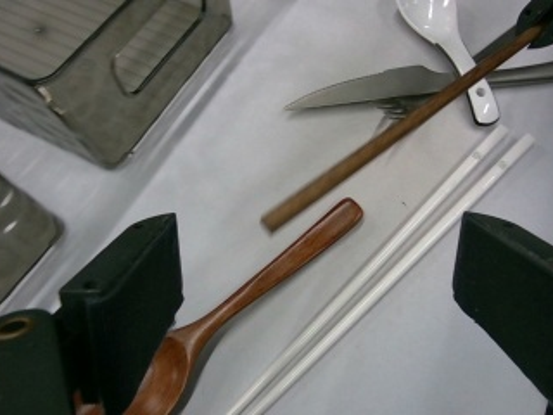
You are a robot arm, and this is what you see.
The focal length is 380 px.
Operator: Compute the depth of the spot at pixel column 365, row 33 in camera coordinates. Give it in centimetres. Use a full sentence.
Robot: The photo places the spot at pixel column 365, row 33 at a depth of 27.7 cm.
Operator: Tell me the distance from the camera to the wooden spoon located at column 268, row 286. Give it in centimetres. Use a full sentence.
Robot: Relative to the camera, the wooden spoon located at column 268, row 286 sits at a depth of 19.4 cm.
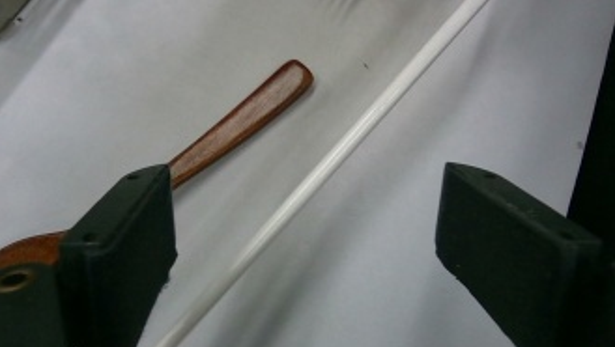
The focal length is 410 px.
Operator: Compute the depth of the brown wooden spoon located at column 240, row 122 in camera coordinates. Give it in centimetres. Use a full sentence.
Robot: The photo places the brown wooden spoon located at column 240, row 122 at a depth of 17.0 cm.
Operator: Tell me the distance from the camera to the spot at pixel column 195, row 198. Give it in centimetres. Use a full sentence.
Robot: Relative to the camera, the spot at pixel column 195, row 198 sits at a depth of 16.3 cm.
